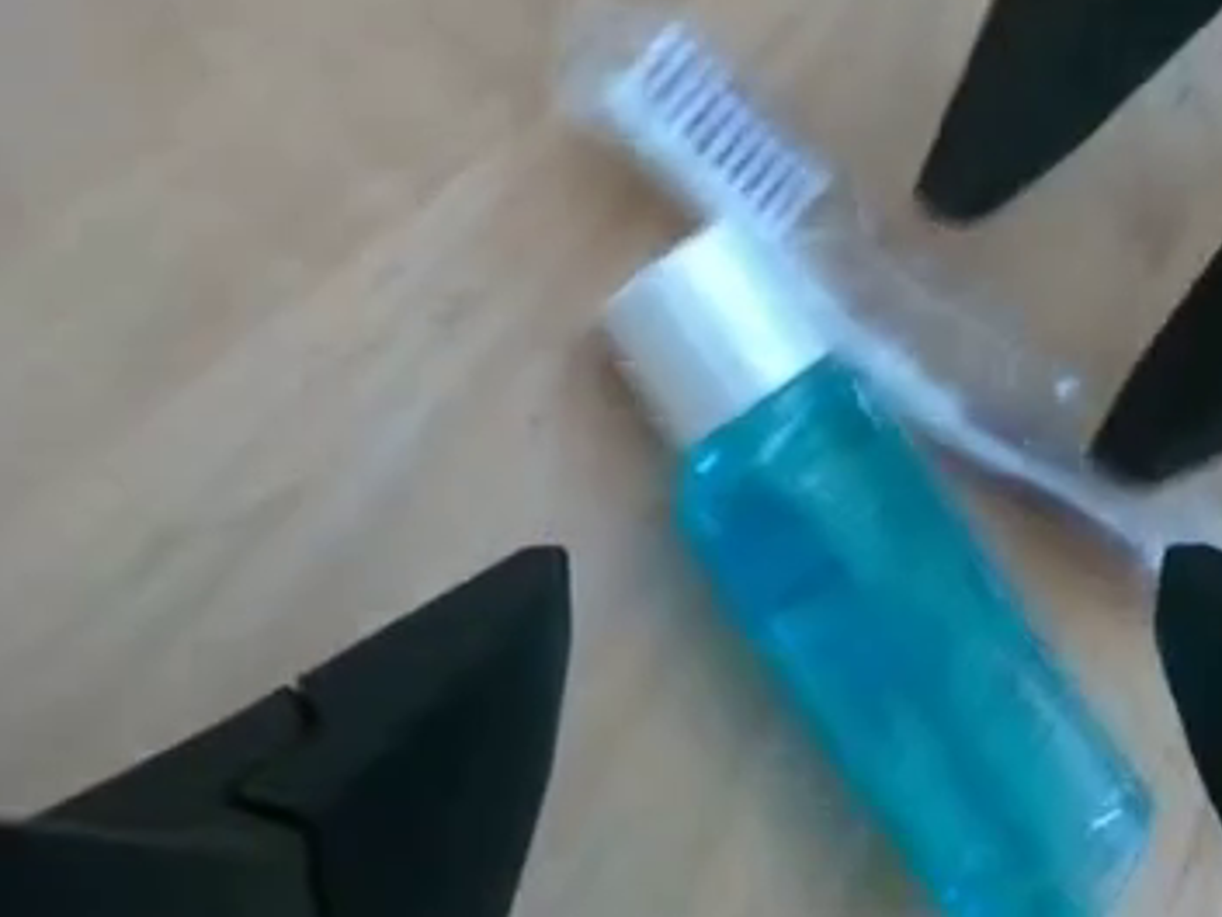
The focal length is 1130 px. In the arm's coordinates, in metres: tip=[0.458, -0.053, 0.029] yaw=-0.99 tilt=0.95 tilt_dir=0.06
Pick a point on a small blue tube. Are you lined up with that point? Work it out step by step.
Small blue tube: at (904, 637)
Where the gripper would land, going straight down: (692, 640)
Error right in the picture ≈ 0.017 m
Error up in the picture ≈ -0.001 m
Picture right, in the arm's axes = (cos(yaw), sin(yaw)) = (cos(-0.99), sin(-0.99)) = (0.549, -0.836)
Picture up, in the arm's axes = (-sin(yaw), cos(yaw)) = (0.836, 0.549)
Move = error right * picture right + error up * picture up = 0.017 * (0.549, -0.836) + (-0.001) * (0.836, 0.549) = (0.008, -0.015) m
Goal = tip + move = (0.458, -0.053) + (0.008, -0.015) = (0.466, -0.068) m
Distance to move = sqrt(0.008^2 + (-0.015)^2) = 0.017 m
Lined up (within 0.02 m)? 0.017 < 0.02, so yes
